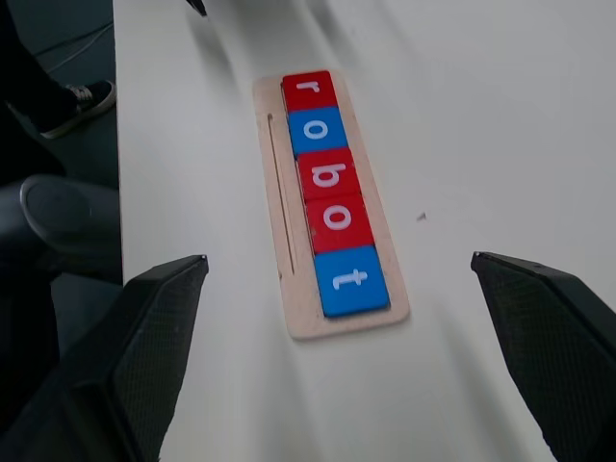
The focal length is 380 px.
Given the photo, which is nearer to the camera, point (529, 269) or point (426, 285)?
point (529, 269)

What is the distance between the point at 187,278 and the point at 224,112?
16.2 cm

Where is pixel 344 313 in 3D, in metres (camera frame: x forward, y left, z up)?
(0.174, -0.019, -0.038)

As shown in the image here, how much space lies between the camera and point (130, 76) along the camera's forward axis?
0.241 m

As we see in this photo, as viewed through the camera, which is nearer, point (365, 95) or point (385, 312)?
point (385, 312)

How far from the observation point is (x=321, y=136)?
208mm

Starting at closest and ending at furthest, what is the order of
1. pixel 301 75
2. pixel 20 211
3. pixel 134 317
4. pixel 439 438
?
pixel 134 317, pixel 439 438, pixel 301 75, pixel 20 211

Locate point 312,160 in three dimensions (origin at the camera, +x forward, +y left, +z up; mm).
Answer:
(202, -5, 38)

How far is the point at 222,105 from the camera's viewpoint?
228mm

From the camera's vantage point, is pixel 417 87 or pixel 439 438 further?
pixel 417 87

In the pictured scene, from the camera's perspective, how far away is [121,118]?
22.8 centimetres

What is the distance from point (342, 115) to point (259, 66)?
0.215 ft

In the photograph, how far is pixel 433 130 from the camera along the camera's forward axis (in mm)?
220

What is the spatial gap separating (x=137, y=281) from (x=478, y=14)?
29.2cm

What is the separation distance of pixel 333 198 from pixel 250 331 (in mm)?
77

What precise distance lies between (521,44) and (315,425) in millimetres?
267

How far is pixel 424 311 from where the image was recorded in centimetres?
17.9

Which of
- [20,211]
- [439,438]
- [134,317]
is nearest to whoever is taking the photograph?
[134,317]

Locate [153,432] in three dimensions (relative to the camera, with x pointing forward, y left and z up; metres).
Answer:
(0.067, 0.027, -0.036)

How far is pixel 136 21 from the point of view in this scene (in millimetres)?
261

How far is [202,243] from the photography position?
19.3cm

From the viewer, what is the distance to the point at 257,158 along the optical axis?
21.2 centimetres

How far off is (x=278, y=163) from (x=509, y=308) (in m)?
0.145
